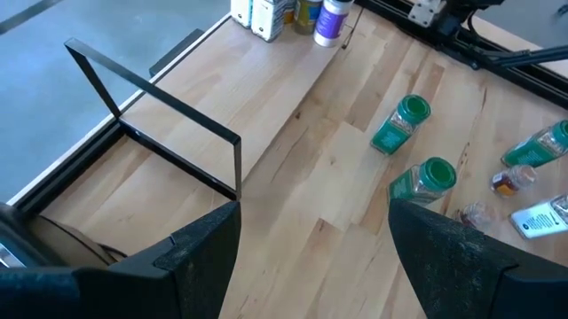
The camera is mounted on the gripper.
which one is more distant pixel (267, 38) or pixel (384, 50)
pixel (384, 50)
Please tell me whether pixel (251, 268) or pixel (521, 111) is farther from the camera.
pixel (521, 111)
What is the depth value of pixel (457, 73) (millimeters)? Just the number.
622
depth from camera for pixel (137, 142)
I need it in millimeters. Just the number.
433
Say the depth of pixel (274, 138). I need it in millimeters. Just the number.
426
